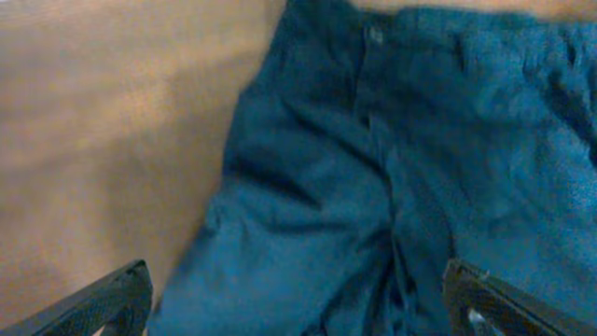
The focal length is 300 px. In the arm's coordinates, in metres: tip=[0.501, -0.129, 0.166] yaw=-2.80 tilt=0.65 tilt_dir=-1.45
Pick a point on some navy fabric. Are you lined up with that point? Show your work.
Navy fabric: at (413, 138)
Where the gripper would land if it went straight down: (266, 242)
Error right in the image ≈ 0.143 m
Error up in the image ≈ 0.099 m
Image right, in the arm's axes = (cos(yaw), sin(yaw)) = (cos(-2.80), sin(-2.80)) = (-0.942, -0.335)
Image up, in the arm's axes = (-sin(yaw), cos(yaw)) = (0.335, -0.942)
Move = error right × image right + error up × image up = 0.143 × (-0.942, -0.335) + 0.099 × (0.335, -0.942) = (-0.102, -0.141) m
New position = tip + move = (0.501, -0.129) + (-0.102, -0.141) = (0.399, -0.270) m
Length of the move = √((-0.102)² + (-0.141)²) = 0.174 m
Lined up (within 0.02 m)? 0.174 ≥ 0.02, so no
